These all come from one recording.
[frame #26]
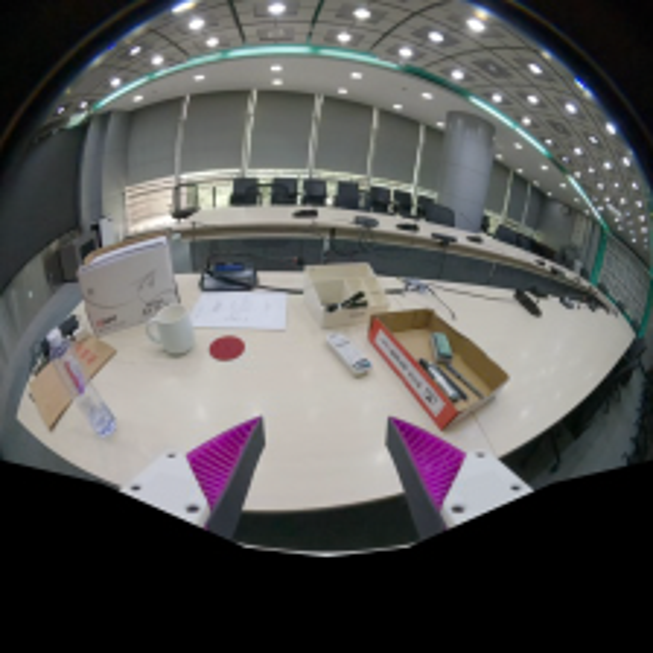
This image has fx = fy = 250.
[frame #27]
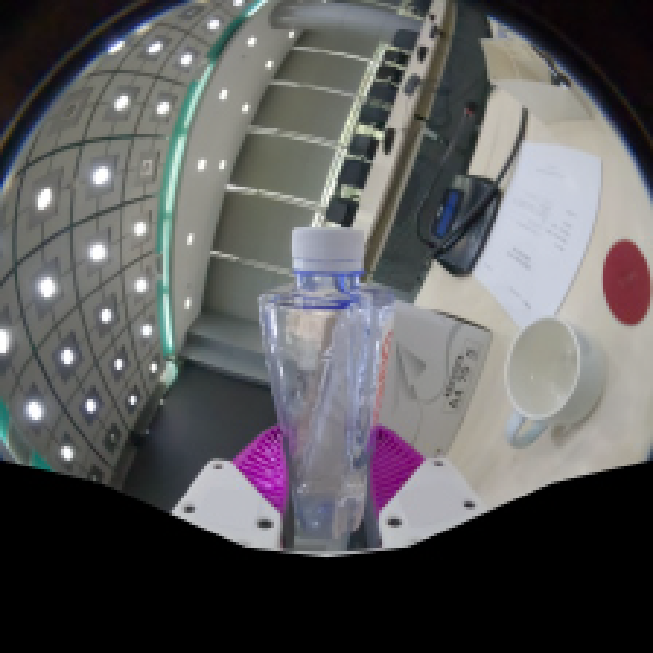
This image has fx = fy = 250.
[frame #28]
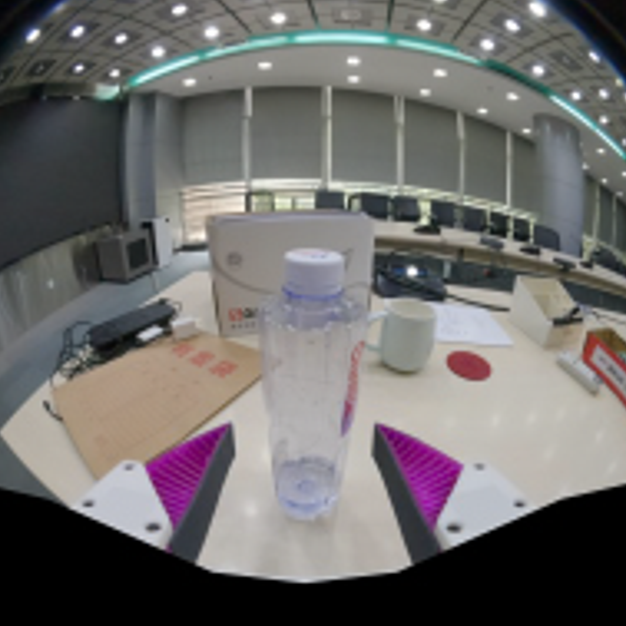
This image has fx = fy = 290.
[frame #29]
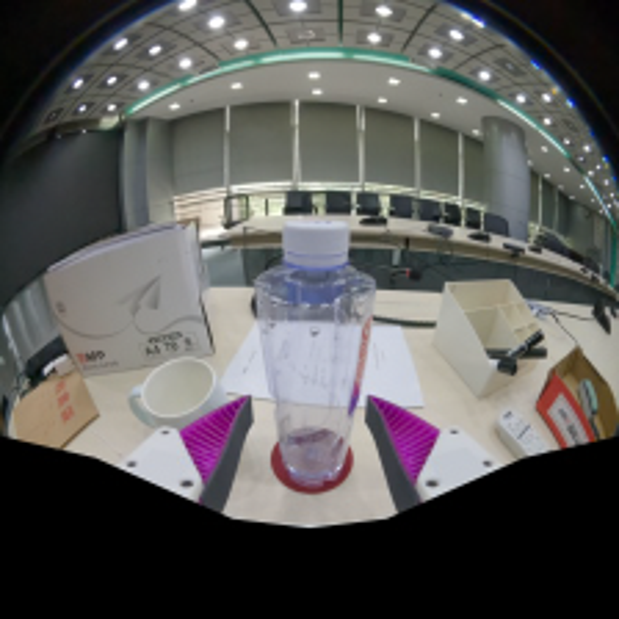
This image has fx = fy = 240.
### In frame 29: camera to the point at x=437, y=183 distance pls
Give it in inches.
about 180.2 in

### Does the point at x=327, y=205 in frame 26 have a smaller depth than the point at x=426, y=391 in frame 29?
no

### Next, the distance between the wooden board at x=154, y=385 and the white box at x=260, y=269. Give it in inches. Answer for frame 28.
about 10.6 in

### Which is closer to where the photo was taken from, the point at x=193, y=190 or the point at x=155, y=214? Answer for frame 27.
the point at x=155, y=214

